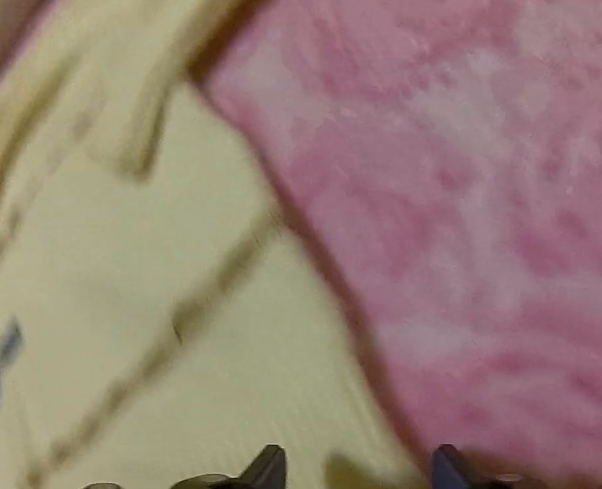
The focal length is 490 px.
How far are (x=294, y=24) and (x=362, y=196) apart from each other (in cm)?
11.8

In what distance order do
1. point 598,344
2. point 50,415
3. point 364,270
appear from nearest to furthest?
point 598,344 < point 364,270 < point 50,415

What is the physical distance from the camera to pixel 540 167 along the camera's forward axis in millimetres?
177

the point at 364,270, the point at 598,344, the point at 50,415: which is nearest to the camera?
the point at 598,344

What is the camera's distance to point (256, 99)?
0.851ft

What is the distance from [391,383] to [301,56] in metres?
0.17

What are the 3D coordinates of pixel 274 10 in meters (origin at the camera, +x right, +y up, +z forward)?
(-0.019, 0.140, 0.272)

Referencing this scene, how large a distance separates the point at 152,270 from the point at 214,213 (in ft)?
0.16

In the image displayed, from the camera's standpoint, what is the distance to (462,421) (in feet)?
0.54

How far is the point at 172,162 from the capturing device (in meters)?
0.27

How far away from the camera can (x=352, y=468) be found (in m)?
0.18

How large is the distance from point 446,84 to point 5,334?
368 millimetres

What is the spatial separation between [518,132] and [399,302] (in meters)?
0.09

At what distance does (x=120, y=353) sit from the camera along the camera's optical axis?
261 mm

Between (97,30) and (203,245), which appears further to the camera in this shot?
(97,30)

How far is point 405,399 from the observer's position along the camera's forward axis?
0.586 ft

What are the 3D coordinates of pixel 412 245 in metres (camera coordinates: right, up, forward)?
(0.045, 0.000, 0.198)

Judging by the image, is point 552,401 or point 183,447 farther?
point 183,447

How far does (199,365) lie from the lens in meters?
0.23

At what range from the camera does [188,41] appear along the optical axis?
1.007 feet

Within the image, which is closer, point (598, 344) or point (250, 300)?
point (598, 344)

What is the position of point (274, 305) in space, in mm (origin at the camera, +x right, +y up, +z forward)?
(-12, -27, 216)
